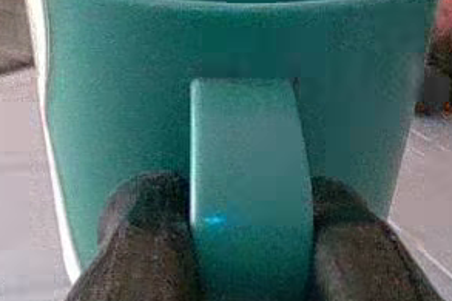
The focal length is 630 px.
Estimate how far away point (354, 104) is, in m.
0.105
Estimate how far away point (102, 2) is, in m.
0.094
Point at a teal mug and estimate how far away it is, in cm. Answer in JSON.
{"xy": [241, 51], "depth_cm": 9.1}
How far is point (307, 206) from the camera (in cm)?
7.4
